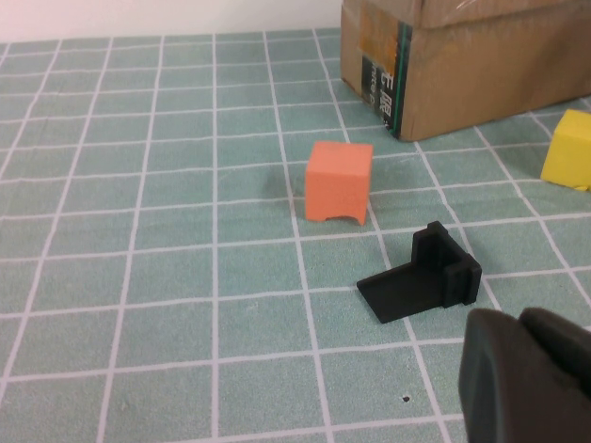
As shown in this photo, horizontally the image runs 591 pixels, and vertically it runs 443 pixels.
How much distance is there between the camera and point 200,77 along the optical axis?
1.642ft

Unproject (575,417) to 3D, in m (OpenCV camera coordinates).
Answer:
(0.034, 0.024, 0.069)

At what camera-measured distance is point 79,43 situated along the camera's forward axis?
1.836 ft

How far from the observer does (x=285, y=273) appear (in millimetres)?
315

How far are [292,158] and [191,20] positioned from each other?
0.242 metres

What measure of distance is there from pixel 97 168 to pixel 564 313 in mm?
305

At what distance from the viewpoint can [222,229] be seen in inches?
13.59

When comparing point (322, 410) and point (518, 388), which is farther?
point (322, 410)

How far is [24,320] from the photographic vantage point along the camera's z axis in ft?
0.967

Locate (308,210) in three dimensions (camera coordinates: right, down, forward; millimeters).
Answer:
(8, -7, 344)

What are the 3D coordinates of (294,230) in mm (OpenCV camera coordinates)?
(-1, 6, 343)

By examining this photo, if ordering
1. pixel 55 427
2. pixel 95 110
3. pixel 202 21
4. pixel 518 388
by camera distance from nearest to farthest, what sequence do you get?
1. pixel 518 388
2. pixel 55 427
3. pixel 95 110
4. pixel 202 21

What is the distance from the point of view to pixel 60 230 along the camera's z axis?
349 millimetres

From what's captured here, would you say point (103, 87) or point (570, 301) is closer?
point (570, 301)

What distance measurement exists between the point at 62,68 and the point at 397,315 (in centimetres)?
39.5

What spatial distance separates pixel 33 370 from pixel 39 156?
19.2cm

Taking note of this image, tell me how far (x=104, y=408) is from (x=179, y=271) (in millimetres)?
87

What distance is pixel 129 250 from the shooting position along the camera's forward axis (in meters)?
0.334

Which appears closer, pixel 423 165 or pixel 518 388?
pixel 518 388

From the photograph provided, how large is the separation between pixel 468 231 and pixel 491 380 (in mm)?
255

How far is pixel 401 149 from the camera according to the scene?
1.339ft

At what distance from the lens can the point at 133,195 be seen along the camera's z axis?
37.4cm

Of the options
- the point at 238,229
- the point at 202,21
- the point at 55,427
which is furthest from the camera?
the point at 202,21
